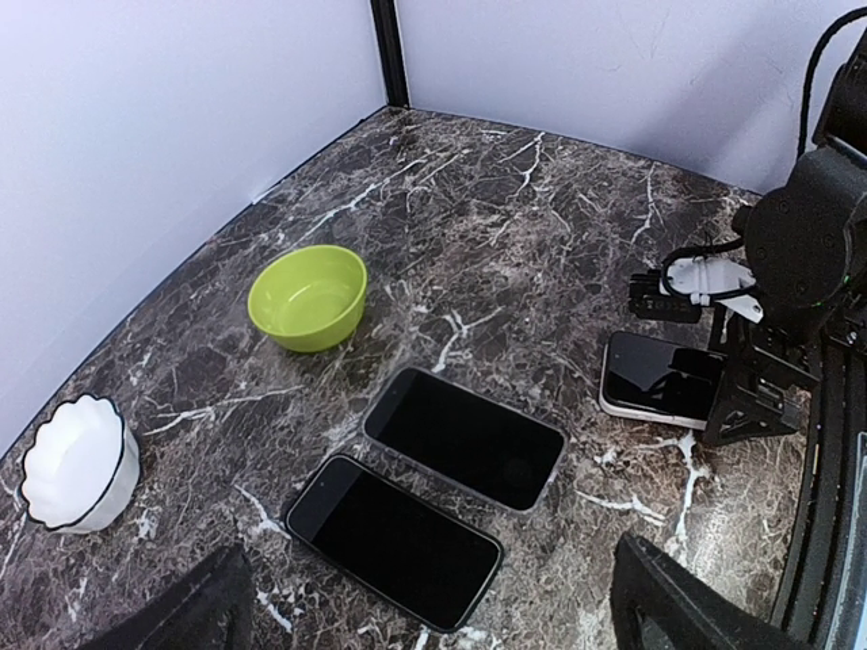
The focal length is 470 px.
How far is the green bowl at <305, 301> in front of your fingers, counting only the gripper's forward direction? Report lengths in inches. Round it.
14
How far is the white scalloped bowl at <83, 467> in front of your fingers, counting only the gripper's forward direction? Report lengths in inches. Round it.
8
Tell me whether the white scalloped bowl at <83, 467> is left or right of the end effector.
left
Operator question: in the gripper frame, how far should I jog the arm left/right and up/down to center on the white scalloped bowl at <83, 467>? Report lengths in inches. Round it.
13 left, then 7 down
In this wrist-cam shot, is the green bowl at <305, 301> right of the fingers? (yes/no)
No
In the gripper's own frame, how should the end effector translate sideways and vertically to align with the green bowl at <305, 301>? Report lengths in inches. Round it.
5 left, then 3 down
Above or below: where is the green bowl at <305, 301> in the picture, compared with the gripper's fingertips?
Above
